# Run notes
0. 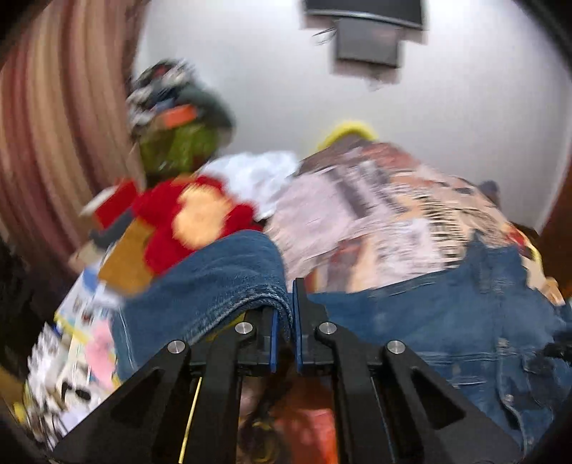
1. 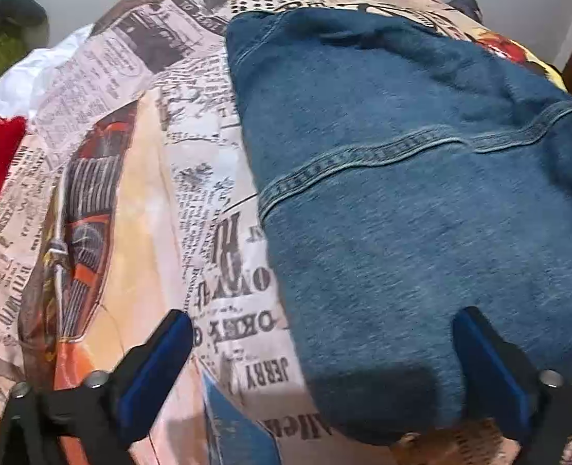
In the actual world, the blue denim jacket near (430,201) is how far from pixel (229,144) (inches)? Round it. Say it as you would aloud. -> seven inches
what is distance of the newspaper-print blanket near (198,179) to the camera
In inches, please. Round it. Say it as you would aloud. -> ten inches
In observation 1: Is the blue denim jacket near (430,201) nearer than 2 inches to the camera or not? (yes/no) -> no
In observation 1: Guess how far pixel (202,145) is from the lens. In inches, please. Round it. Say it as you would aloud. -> ten inches
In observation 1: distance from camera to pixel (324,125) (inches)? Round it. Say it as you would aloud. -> six inches
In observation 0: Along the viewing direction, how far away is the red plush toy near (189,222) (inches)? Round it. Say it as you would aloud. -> sixteen inches
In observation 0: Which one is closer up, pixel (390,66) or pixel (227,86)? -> pixel (390,66)
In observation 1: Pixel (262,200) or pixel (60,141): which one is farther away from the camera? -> pixel (60,141)
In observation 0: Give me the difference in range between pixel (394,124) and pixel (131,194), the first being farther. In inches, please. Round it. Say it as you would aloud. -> sixteen inches
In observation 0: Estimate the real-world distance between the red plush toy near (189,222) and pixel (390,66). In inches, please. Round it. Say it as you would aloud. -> fifty-two inches
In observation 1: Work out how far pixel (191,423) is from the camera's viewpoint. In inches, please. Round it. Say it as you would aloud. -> seven inches
